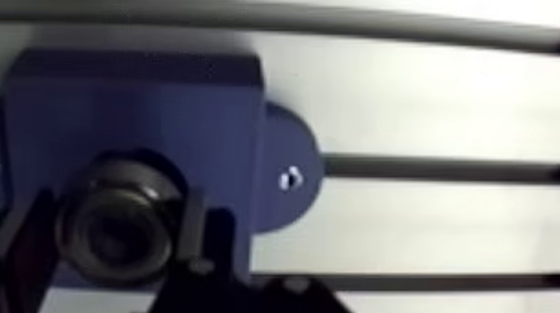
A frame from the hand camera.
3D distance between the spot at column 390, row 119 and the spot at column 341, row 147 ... 1.9 cm
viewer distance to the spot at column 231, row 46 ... 21.3 cm
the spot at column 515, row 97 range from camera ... 22.8 cm
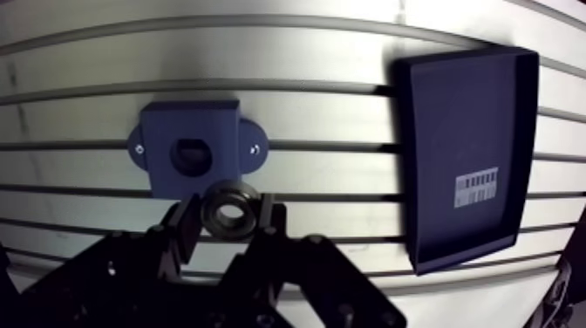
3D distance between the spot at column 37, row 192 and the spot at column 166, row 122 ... 19.6 cm
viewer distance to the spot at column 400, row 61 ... 23.1 cm
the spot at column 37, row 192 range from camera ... 28.5 cm
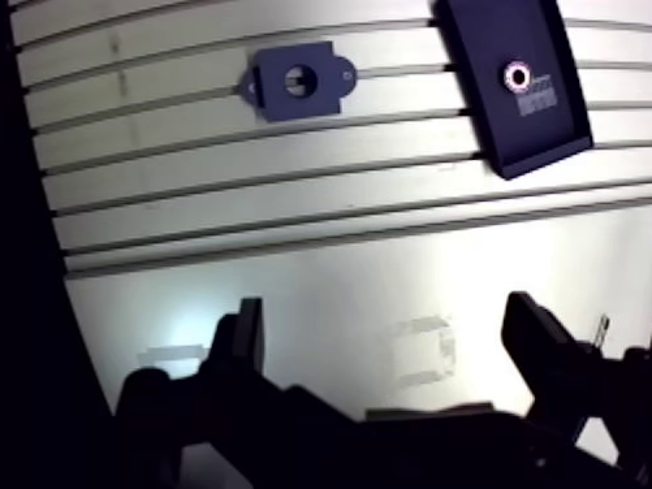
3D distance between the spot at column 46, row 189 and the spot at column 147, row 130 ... 14.4 cm
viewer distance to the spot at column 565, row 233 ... 56.7 cm
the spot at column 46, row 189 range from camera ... 50.9 cm
